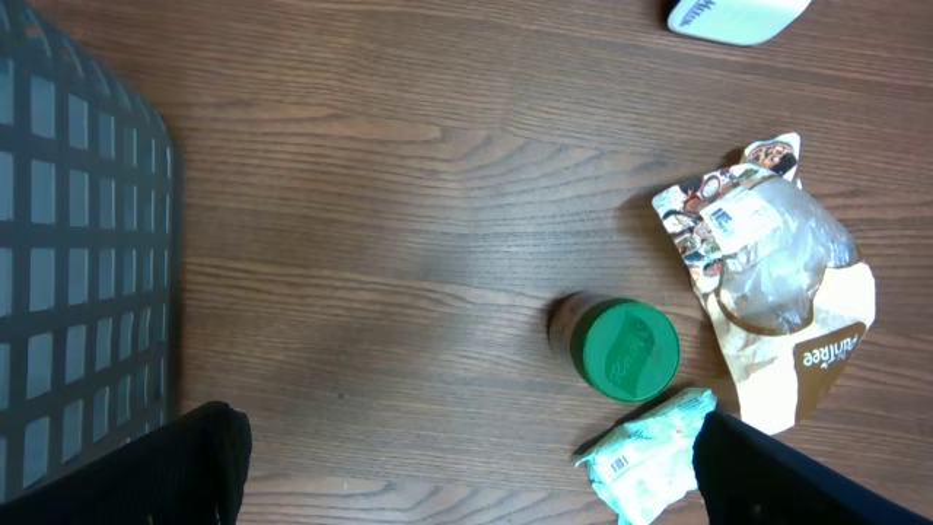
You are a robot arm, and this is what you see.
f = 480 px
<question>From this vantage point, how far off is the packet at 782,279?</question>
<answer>359 millimeters</answer>
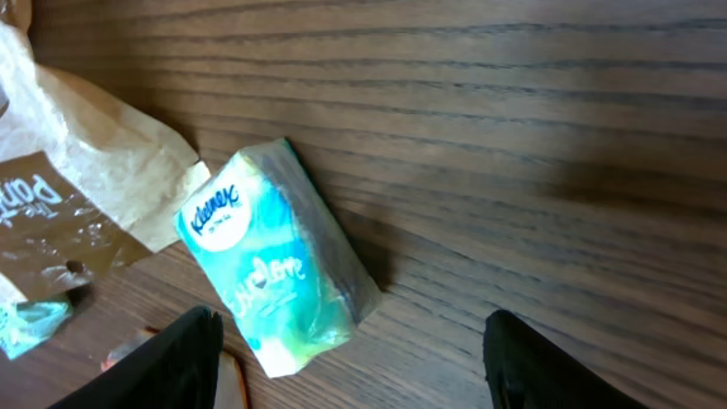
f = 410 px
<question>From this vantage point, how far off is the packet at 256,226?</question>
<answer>138 millimeters</answer>
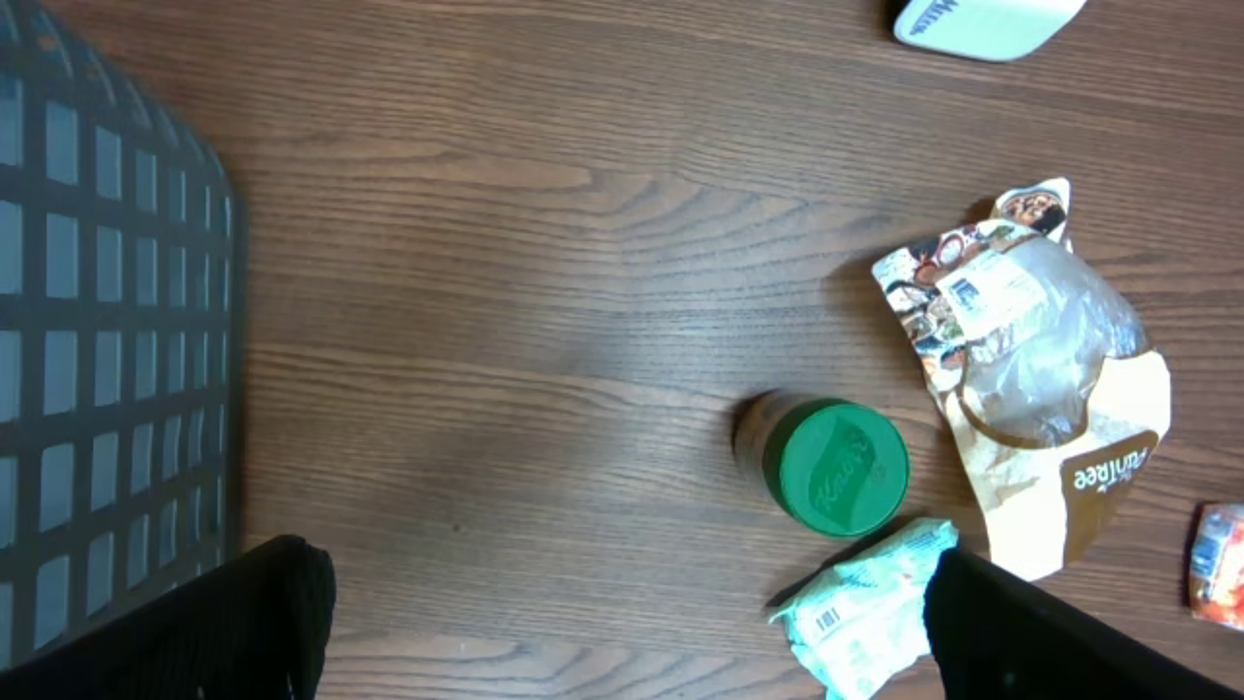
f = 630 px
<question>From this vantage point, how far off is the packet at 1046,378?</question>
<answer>358 millimeters</answer>
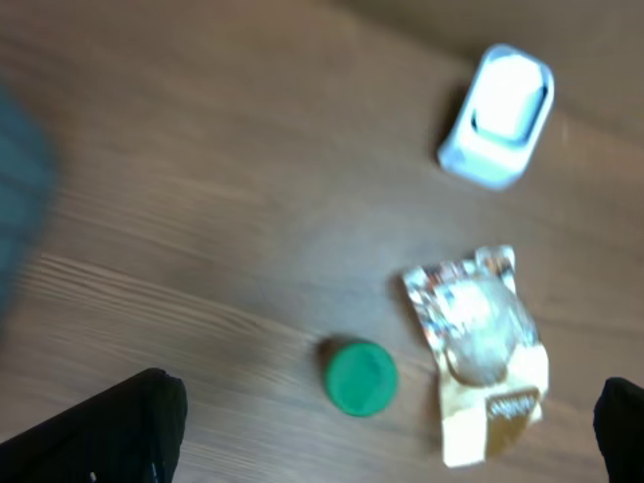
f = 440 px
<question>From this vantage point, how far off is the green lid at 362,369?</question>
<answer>392 millimeters</answer>
